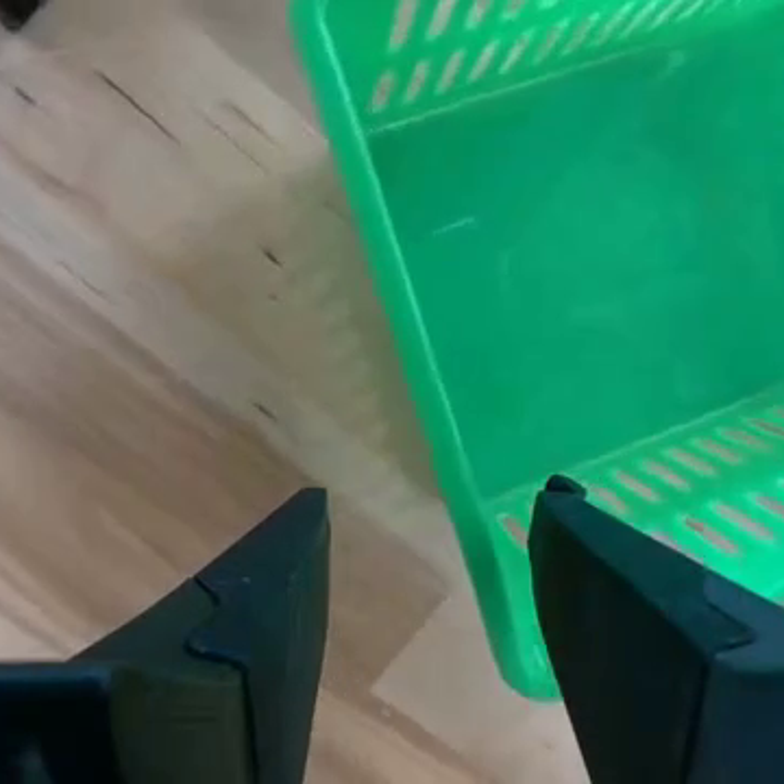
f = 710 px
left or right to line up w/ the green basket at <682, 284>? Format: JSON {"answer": "right"}
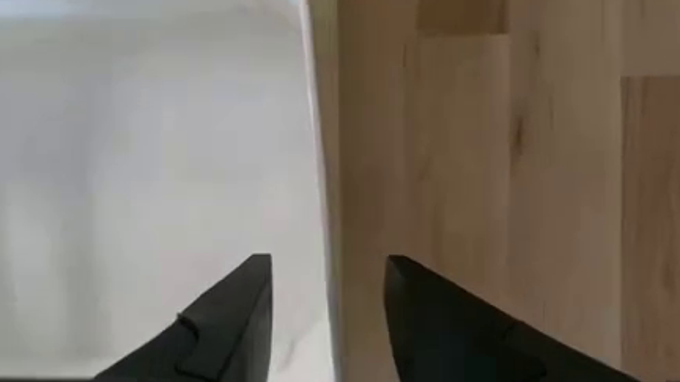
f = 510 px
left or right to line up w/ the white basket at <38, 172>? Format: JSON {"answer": "left"}
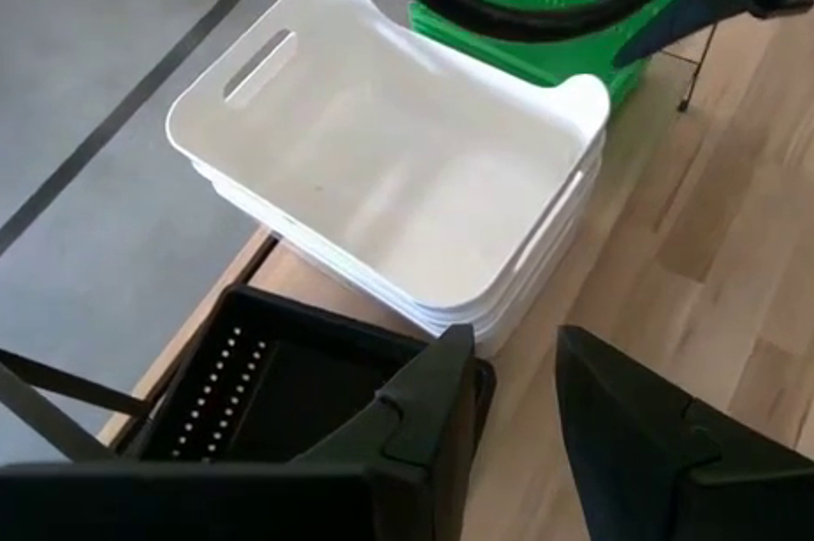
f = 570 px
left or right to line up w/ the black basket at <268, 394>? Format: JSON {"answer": "left"}
